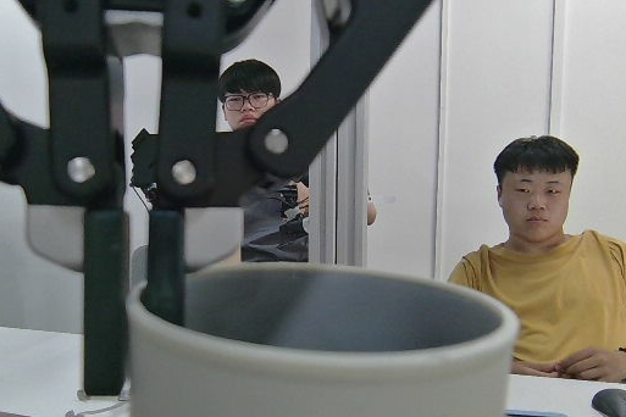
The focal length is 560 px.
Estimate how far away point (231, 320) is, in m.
0.163
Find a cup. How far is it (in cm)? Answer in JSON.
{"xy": [333, 395], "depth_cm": 9.0}
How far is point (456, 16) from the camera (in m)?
2.341
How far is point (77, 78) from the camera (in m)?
0.122
